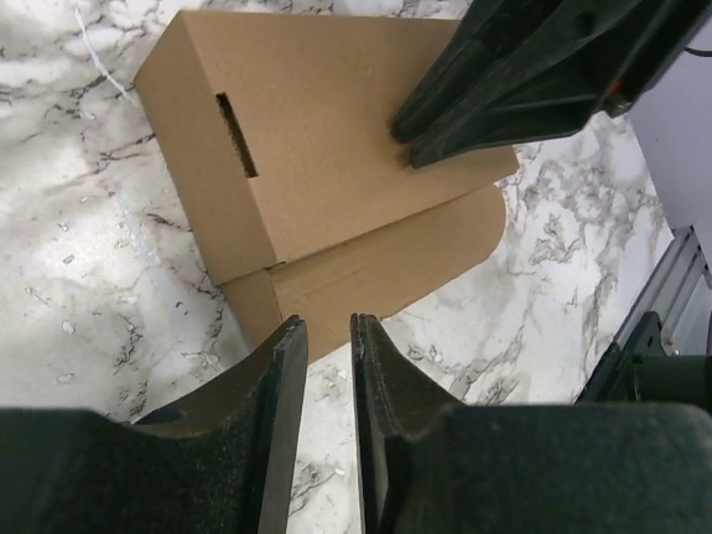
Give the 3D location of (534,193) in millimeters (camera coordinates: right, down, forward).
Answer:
(145, -59, 394)

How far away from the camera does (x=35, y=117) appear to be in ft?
0.562

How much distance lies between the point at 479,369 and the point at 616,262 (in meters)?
0.254

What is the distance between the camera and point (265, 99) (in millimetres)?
173

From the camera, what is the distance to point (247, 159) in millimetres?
164

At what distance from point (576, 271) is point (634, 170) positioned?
0.734 feet

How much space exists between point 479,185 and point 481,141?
46 mm

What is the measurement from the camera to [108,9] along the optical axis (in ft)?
0.640

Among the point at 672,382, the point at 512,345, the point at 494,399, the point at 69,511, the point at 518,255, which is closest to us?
the point at 69,511

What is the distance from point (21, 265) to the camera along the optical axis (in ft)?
0.527

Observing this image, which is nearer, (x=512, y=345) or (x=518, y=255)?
(x=512, y=345)

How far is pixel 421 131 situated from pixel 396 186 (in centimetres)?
2.7

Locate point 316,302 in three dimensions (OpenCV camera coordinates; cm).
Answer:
(-1.8, 1.6, 22.0)

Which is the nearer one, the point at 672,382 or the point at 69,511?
the point at 69,511

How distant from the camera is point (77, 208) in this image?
175mm

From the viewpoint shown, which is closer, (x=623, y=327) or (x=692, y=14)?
(x=692, y=14)

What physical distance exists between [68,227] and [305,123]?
9.4 cm

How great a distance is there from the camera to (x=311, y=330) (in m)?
0.216

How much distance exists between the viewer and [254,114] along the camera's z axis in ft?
0.555

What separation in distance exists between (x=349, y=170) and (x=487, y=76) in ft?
0.208

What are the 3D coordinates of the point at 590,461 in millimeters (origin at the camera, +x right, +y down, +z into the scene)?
(15, 13, 32)

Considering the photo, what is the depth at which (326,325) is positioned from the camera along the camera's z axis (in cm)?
22.2

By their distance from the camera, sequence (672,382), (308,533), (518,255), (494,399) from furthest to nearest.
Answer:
1. (672,382)
2. (518,255)
3. (494,399)
4. (308,533)
